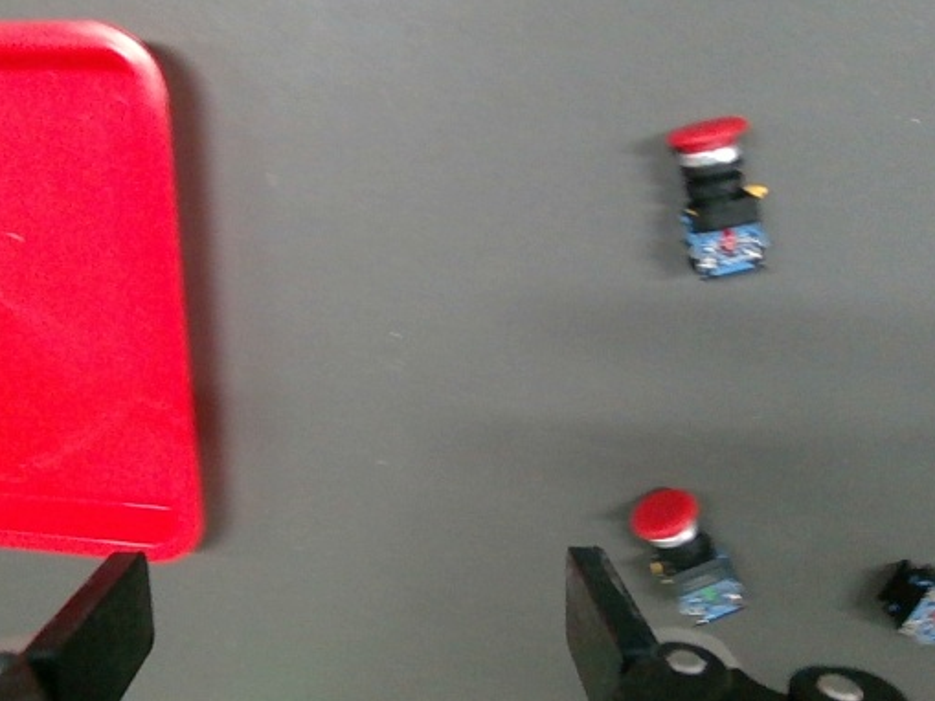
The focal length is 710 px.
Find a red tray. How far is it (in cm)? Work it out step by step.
Location: (2, 338)
Edge pixels: (8, 22), (8, 545)
Size in pixels = 545 − 22 = 523 px
Physical size ≈ 33.8 cm
Depth = focal length × physical size / size in pixels = 710 × 33.8 / 523 = 45.9 cm
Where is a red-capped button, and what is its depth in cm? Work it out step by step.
Location: (667, 511)
Edge pixels: (632, 514), (697, 514)
Size in pixels = 697 − 632 = 65 px
Physical size ≈ 3.6 cm
Depth = focal length × physical size / size in pixels = 710 × 3.6 / 65 = 39.3 cm
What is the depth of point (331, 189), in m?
0.411
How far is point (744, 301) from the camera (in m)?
0.398
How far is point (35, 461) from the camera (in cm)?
49.3
